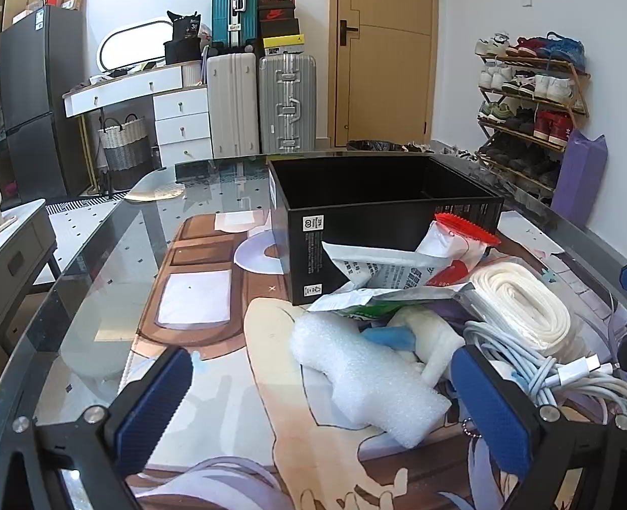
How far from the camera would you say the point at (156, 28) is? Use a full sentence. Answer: Looking through the camera, the point at (156, 28) is about 1.499 m away.
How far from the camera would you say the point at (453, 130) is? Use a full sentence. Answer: Looking through the camera, the point at (453, 130) is about 2.184 m away.
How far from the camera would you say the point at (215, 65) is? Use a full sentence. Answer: Looking through the camera, the point at (215, 65) is about 1.481 m away.
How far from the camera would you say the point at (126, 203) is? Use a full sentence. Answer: Looking through the camera, the point at (126, 203) is about 0.406 m away.
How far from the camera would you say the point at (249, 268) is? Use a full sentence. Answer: Looking through the camera, the point at (249, 268) is about 0.258 m away.
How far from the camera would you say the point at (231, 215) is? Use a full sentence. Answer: Looking through the camera, the point at (231, 215) is about 0.346 m away.
